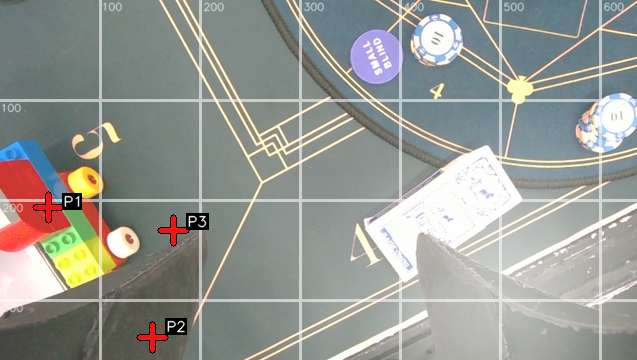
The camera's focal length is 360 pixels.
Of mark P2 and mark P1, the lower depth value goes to mark P2.
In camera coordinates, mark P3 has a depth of 13.7 inches.
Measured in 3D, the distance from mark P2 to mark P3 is 10.4 inches.
